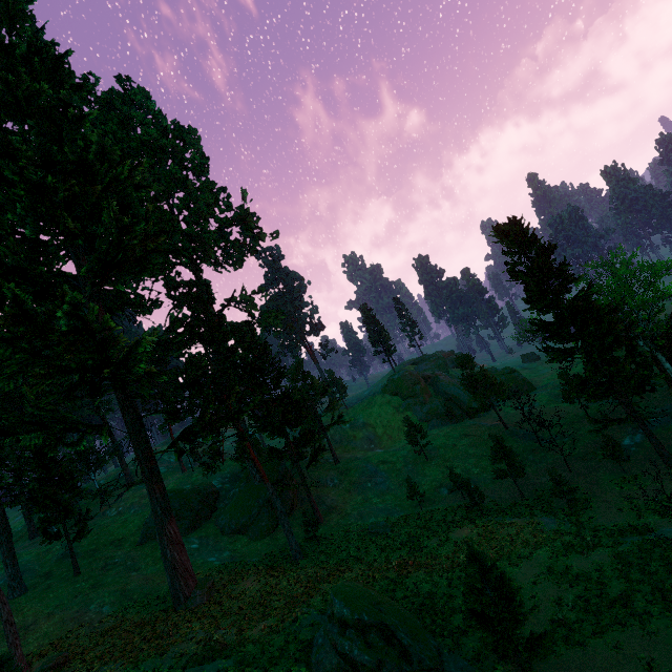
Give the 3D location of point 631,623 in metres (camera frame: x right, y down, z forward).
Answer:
(14.07, 13.67, 15.99)

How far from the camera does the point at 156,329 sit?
40.3 metres

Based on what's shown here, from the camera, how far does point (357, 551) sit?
29.4 m

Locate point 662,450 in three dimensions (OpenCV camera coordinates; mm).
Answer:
(26896, 9485, 27719)

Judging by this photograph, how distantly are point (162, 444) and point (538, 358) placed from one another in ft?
290

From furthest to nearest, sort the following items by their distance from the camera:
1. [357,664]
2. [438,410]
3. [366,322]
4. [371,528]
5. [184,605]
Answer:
[366,322]
[438,410]
[371,528]
[184,605]
[357,664]

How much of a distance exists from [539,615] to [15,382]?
61.7m

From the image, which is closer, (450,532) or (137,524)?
(450,532)

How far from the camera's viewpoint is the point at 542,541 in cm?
2408

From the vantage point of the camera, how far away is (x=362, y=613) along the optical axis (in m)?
16.5

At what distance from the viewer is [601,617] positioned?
1697 centimetres

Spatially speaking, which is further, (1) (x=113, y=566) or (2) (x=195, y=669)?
(1) (x=113, y=566)

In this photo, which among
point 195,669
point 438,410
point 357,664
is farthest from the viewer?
point 438,410

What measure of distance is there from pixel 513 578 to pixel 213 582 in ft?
76.6

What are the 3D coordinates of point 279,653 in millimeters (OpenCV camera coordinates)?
(-2918, 16499, 17453)

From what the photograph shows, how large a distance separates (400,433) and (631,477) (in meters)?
30.9

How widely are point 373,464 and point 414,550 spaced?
1910 centimetres

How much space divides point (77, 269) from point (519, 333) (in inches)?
3121

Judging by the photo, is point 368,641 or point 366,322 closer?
point 368,641

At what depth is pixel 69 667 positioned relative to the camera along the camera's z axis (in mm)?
21484

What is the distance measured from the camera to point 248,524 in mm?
37594

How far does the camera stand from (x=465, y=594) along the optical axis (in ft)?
52.5

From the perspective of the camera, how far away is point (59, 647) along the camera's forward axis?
2434cm
